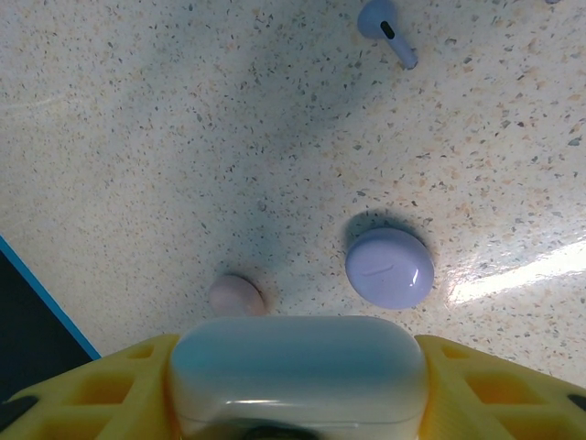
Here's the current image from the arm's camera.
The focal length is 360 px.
From this vantage point, how far off is the white case at (298, 353)?
[1] 7.3 centimeters
[2] 15.4 centimeters
1
Along the viewing direction, how far away is pixel (77, 202)?
[1] 57.9 centimeters
[2] 36.6 centimeters
2
How far is pixel (231, 163) from me, looking through this camera?
[1] 8.7 centimeters
[2] 24.0 centimeters
[3] 14.5 centimeters
[4] 39.8 centimeters
2
Find which of pixel (273, 331) and pixel (421, 247) lies farther from the camera.
[1] pixel (421, 247)
[2] pixel (273, 331)
1
Which one is farther, camera-wise: pixel (189, 181) or pixel (304, 68)?
[1] pixel (304, 68)
[2] pixel (189, 181)
2
How far from the camera would you say pixel (387, 356) is?
[1] 3.5 centimeters
[2] 7.4 centimeters
2
Calculate the distance from pixel (189, 181) to the white case at (298, 353).
[1] 21.9 centimeters
[2] 41.6 centimeters
1
